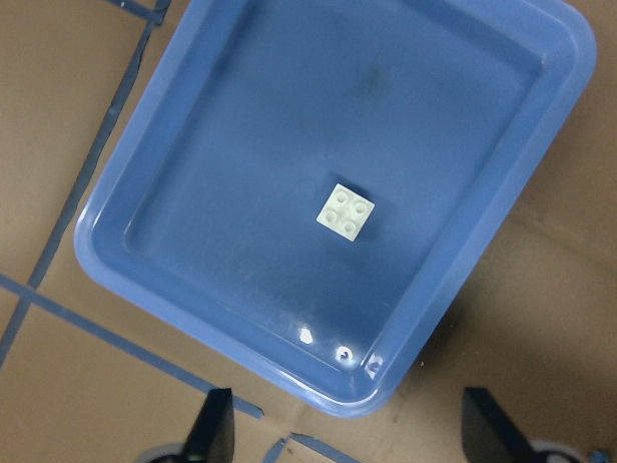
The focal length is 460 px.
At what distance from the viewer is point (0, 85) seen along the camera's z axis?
36.9cm

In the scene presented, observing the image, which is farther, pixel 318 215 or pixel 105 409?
pixel 105 409

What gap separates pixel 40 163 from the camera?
37.4 cm

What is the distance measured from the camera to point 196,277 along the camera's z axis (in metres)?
0.373

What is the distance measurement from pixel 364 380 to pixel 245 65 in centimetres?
25.8

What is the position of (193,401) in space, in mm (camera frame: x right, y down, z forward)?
(-95, 141, 387)

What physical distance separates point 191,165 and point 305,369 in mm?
181

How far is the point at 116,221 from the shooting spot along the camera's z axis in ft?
1.181

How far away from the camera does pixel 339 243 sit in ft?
1.196

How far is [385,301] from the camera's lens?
368mm

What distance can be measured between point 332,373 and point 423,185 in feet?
0.535

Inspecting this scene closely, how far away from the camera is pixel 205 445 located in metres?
0.116

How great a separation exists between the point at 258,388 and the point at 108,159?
0.220 metres

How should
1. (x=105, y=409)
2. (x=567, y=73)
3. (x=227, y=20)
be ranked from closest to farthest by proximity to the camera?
(x=567, y=73), (x=227, y=20), (x=105, y=409)

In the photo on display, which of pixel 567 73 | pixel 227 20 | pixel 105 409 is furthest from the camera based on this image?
pixel 105 409

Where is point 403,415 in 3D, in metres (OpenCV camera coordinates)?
(0.077, 0.150, 0.377)

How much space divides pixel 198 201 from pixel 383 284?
6.27 inches

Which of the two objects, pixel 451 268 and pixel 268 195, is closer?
pixel 451 268

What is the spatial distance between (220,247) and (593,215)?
0.949 ft

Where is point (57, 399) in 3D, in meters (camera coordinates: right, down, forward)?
(-0.212, 0.142, 0.394)

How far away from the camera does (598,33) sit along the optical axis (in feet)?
1.111

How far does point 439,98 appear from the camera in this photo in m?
0.349

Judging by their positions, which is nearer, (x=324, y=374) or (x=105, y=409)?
(x=324, y=374)
